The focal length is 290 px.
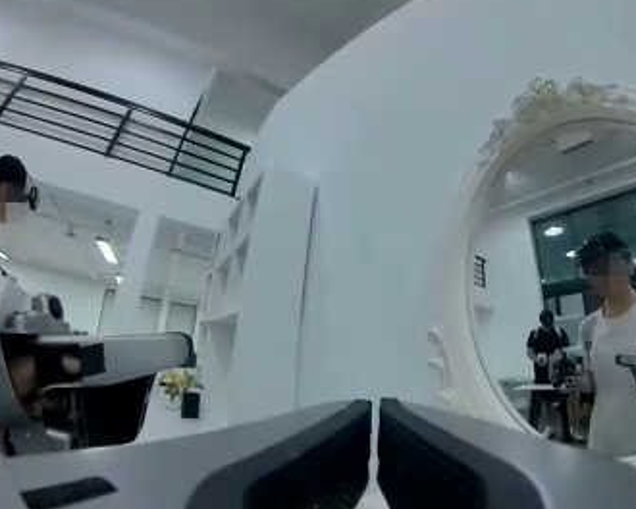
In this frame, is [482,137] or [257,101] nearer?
[482,137]

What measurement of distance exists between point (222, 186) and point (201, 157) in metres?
0.491

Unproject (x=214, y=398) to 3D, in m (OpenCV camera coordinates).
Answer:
(-0.502, 0.662, 1.294)

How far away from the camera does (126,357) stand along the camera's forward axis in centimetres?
17.7

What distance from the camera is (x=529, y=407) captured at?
1.187 ft

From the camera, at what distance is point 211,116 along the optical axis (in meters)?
4.359

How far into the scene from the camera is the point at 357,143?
109.8 cm

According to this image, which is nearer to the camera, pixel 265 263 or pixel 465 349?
pixel 465 349

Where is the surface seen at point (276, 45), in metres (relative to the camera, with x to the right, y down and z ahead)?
(-0.786, -3.307, 4.160)

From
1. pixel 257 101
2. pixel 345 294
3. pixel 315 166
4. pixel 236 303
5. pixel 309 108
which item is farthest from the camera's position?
pixel 257 101

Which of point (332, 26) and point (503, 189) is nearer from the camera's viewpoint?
point (503, 189)

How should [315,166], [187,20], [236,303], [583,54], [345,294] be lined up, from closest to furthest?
[583,54] → [345,294] → [236,303] → [315,166] → [187,20]

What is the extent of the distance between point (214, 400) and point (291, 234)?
2.793 feet

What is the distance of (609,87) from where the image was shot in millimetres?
290

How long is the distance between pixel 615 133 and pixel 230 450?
63.0cm

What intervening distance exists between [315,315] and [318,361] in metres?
0.172

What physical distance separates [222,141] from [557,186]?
4.135m

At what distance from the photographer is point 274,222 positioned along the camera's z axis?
4.019ft

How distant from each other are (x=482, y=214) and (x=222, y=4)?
5097 mm

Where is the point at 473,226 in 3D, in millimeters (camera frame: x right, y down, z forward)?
(311, -59, 531)

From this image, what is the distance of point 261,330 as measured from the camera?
1.076m

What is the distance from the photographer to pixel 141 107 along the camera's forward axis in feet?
10.767

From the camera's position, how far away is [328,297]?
1.010m
